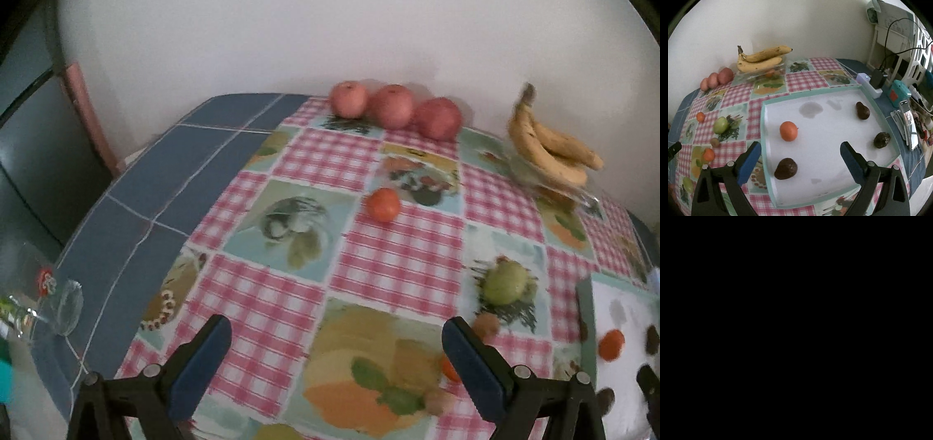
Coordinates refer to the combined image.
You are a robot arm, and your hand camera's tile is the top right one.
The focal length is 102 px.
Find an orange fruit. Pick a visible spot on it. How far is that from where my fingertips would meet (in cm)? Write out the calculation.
Where the fingertips would meet: pixel (800, 142), depth ≈ 12.9 cm
Orange fruit: pixel (788, 131), depth ≈ 18.4 cm
Forward = object depth - fingertip depth = 18.4 - 12.9 = 5.5 cm
Right of the fingertips ≈ -2.2 cm
Down from the fingertips ≈ -0.5 cm
Straight-line distance = √(forward² + right² + down²) = √(5.5² + (-2.2)² + (-0.5)²) = 5.9 cm
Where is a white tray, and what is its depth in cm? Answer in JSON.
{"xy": [833, 93], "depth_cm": 26.8}
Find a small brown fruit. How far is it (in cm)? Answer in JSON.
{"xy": [715, 142], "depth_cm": 18.4}
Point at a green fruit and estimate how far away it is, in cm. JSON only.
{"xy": [720, 125], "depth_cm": 20.3}
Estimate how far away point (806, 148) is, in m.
0.197
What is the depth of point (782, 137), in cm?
19.0
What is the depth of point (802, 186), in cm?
15.3
